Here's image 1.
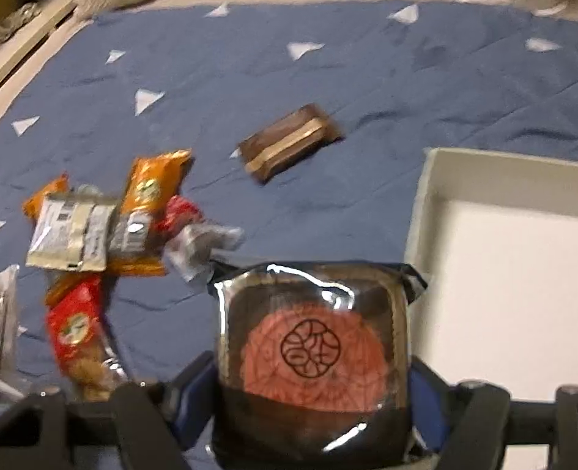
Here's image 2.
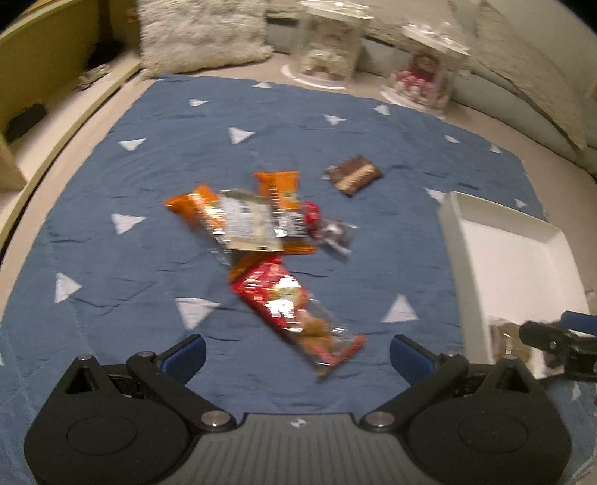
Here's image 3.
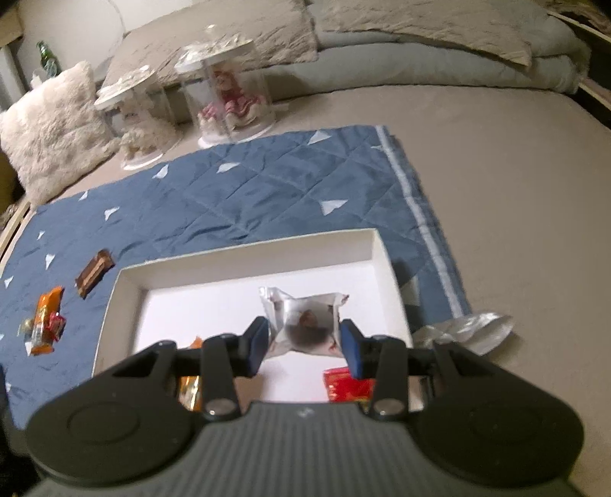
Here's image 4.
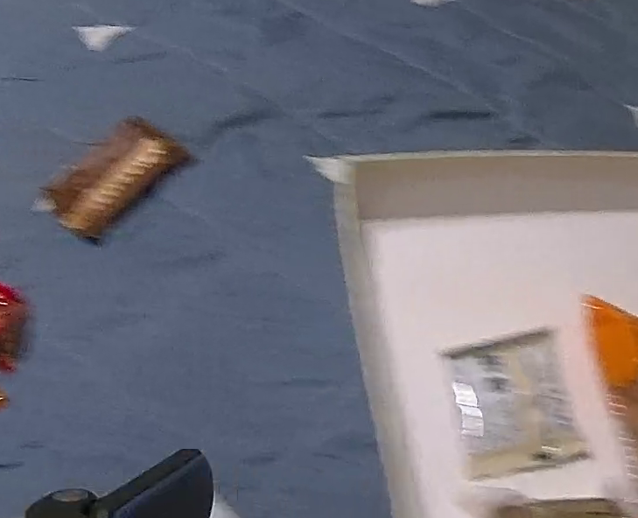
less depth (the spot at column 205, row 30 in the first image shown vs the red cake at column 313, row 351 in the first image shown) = red cake at column 313, row 351 in the first image shown
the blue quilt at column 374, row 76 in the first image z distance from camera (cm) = 44.6
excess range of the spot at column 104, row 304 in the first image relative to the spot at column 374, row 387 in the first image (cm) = 23.2
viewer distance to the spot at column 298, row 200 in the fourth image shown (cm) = 40.1
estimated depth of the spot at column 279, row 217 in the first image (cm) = 37.1
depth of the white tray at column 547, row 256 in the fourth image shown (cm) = 38.9
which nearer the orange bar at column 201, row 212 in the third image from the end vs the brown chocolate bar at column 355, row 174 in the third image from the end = orange bar
